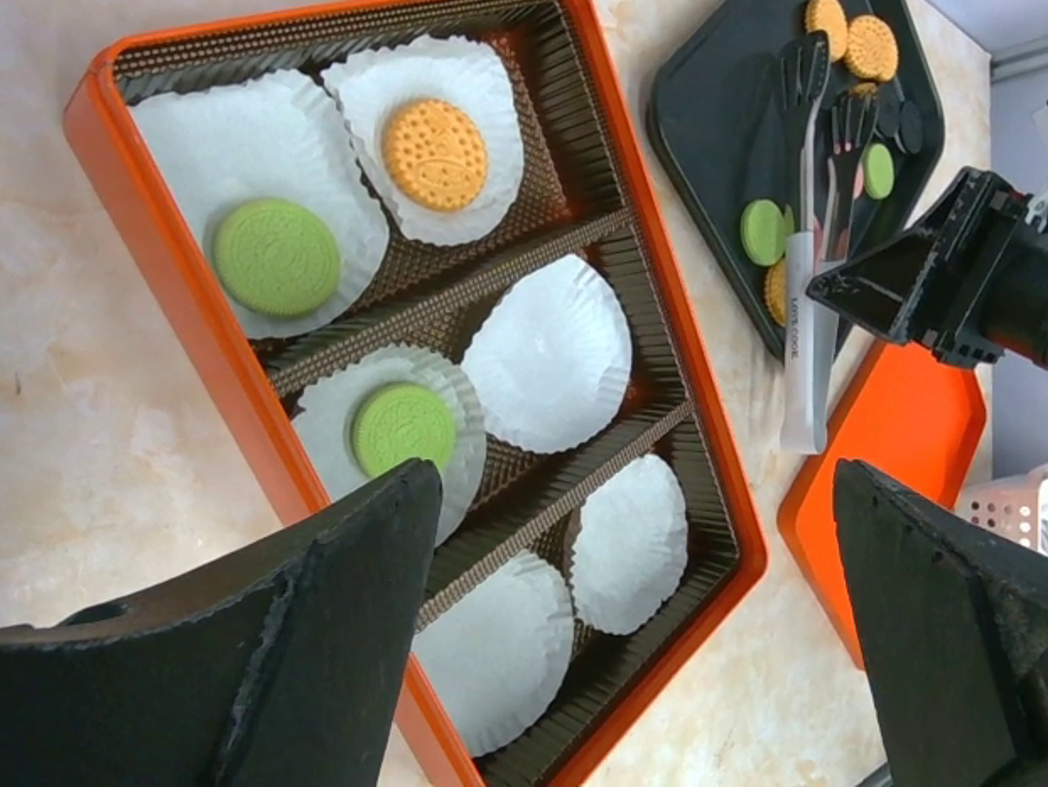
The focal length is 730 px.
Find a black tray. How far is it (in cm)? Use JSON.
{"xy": [713, 115], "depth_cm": 46.9}
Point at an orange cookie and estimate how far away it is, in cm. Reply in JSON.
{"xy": [434, 149], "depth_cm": 31.5}
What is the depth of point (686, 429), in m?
0.399
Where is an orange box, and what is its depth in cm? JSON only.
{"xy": [102, 132], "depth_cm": 20.8}
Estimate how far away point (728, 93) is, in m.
0.481
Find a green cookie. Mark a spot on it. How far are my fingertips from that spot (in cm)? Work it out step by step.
Where the fingertips would meet: pixel (633, 477), depth ≈ 14.9 cm
Green cookie: pixel (275, 245), depth ≈ 27.0 cm
Ahead = object depth − fingertip depth = 27.0 − 14.9 = 12.1 cm
Right of the fingertips ≈ -13.3 cm
Down from the fingertips ≈ -7.0 cm
Total distance = √(ahead² + right² + down²) = √(12.1² + (-13.3)² + (-7.0)²) = 19.3 cm
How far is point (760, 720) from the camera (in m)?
0.506
